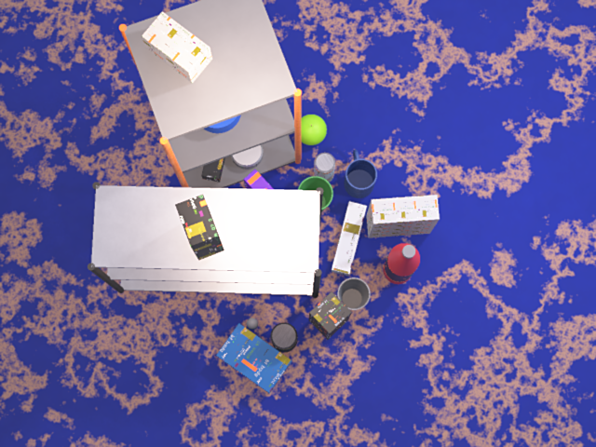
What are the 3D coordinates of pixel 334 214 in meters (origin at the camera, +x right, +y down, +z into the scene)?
(0.096, -0.023, 2.891)

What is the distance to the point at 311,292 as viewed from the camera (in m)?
2.843

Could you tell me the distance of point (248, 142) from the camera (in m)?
2.609

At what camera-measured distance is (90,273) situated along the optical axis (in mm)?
2863

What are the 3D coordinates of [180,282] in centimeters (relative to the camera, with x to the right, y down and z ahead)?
(-30.3, 15.2, 284.8)

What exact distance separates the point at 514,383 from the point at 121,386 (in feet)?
3.274

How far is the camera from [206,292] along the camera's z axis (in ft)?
9.361

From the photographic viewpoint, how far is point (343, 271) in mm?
2826

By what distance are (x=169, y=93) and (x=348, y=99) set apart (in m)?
0.745

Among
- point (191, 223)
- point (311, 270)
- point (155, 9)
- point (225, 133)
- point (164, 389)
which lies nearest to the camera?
point (191, 223)

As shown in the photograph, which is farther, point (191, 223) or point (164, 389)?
point (164, 389)

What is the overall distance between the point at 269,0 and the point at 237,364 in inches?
38.96

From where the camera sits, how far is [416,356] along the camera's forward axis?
111.14 inches

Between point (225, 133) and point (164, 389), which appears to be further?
point (164, 389)

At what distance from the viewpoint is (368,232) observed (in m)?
2.868

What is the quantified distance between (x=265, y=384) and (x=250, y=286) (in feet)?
0.854

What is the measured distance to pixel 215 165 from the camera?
2.860 meters
